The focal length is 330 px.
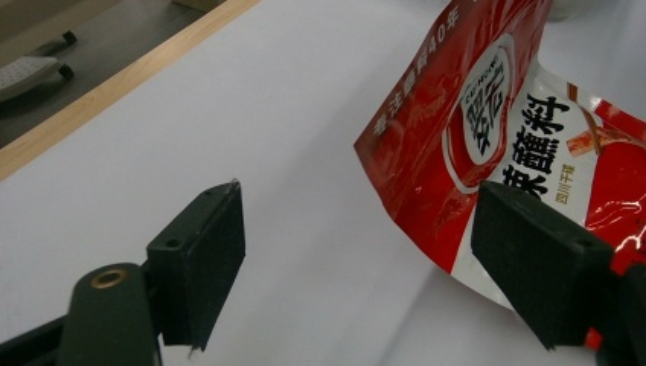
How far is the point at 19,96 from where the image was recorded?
58.61 inches

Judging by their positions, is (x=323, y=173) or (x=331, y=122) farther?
(x=331, y=122)

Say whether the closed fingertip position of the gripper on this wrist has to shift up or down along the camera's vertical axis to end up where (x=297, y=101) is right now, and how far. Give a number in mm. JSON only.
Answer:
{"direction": "up", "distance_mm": 84}

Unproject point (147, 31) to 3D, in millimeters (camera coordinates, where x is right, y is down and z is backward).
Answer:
(-912, -785, -1696)

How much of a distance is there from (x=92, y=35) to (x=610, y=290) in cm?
225.7

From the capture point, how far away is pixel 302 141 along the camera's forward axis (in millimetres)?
281

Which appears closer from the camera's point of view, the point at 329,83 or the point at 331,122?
the point at 331,122

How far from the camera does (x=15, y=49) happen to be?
1.05 m

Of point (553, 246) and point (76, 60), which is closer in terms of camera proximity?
point (553, 246)

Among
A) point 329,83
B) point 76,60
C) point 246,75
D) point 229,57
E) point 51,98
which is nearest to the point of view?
point 329,83

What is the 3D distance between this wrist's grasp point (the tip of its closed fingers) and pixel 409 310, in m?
0.11

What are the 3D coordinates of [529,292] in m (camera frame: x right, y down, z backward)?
(0.048, 0.025, -0.076)

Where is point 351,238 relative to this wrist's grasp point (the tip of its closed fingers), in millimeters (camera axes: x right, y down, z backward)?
(9, 30, -109)

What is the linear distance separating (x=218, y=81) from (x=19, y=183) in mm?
203

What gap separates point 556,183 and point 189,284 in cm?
23.6

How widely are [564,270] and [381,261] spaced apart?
0.15 m

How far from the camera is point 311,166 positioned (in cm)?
26.3

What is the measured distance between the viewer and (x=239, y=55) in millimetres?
368

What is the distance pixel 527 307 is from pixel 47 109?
1.85 metres

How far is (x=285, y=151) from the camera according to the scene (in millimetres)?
276

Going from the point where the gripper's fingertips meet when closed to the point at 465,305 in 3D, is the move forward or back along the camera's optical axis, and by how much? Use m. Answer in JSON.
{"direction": "forward", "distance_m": 0.075}

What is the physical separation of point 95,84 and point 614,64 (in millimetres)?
1774

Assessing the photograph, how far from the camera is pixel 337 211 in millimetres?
236

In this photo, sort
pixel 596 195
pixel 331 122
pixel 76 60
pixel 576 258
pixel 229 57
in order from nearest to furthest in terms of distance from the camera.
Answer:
1. pixel 576 258
2. pixel 596 195
3. pixel 331 122
4. pixel 229 57
5. pixel 76 60

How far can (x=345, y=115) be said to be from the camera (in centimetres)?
29.1

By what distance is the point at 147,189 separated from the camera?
0.27 m

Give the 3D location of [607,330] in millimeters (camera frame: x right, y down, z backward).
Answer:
(54, 28, -63)
